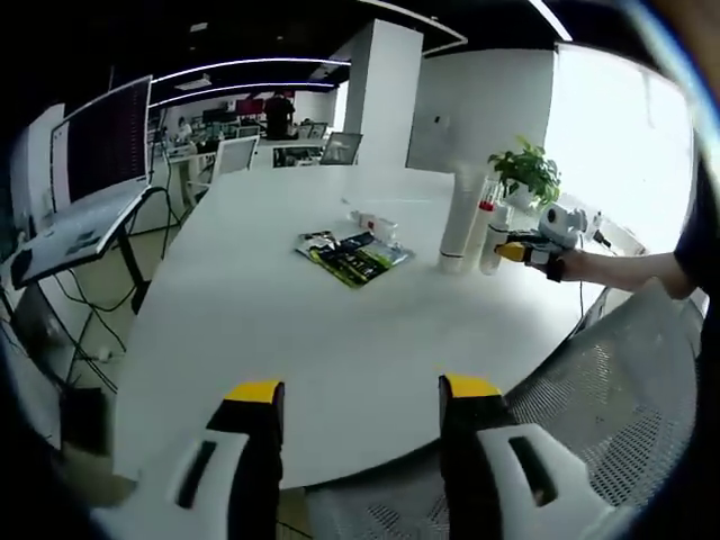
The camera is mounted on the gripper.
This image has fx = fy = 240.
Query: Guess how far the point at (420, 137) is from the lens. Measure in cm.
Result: It's 341.9 cm away.
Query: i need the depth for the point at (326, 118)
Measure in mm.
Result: Maybe 4970 mm.
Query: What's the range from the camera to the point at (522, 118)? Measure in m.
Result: Roughly 1.841 m.
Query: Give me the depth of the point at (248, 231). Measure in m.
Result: Approximately 0.457 m.
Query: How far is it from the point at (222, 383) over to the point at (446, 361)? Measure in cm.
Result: I'd say 24.3 cm.
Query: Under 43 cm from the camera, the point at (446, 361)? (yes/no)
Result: yes
